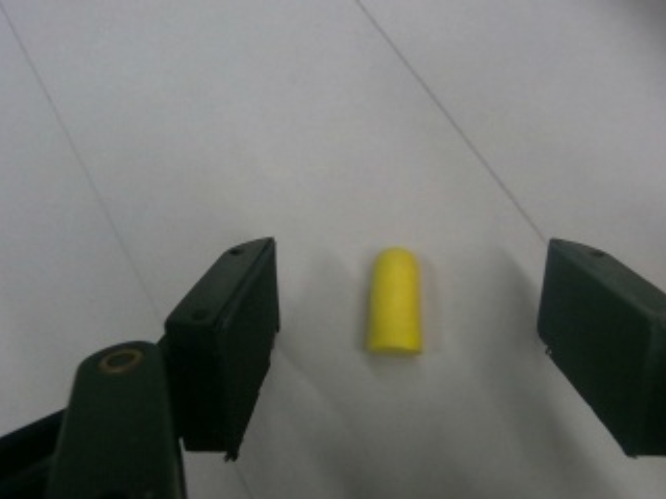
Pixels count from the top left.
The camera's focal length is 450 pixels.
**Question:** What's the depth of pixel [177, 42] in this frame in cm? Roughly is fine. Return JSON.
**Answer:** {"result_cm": 14}

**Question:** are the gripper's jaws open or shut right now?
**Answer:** the jaws are open, with a wide gap between them.

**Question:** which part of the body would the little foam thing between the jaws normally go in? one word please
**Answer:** ear

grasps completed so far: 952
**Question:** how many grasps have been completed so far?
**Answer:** 952 grasps have been completed so far.

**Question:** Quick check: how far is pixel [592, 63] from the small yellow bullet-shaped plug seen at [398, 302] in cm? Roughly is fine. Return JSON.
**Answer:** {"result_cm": 9}

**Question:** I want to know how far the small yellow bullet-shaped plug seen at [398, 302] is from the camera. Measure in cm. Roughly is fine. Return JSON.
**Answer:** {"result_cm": 10}

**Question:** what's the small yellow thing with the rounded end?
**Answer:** it looks like a foam earplug.

